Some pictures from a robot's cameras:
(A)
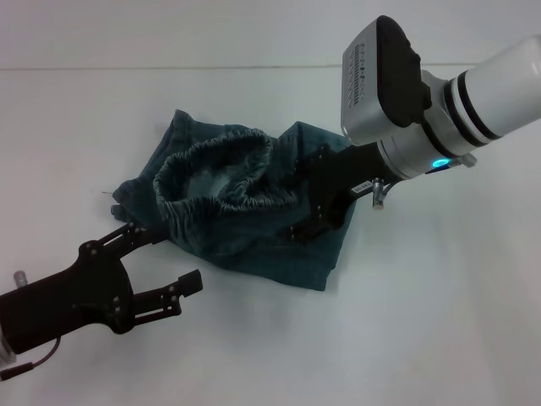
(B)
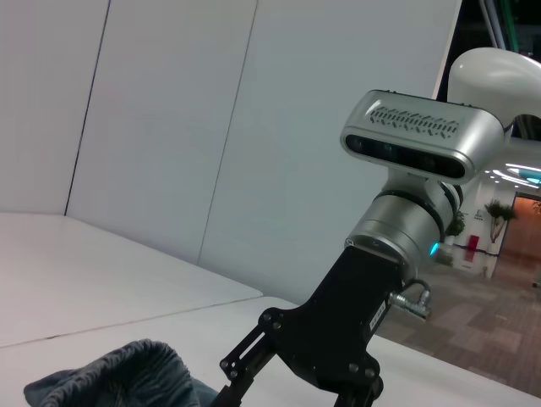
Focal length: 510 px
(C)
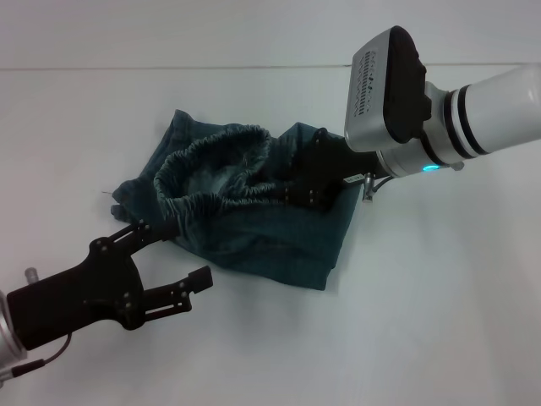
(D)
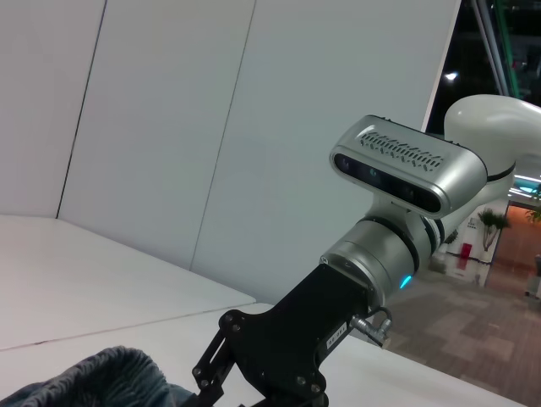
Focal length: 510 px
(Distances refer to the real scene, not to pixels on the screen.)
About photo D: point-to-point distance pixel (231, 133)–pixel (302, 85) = 16.9 cm.
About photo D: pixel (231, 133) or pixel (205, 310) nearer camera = Pixel (205, 310).
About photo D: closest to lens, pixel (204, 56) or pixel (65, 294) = Pixel (65, 294).
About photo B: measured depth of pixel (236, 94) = 104.1 cm.
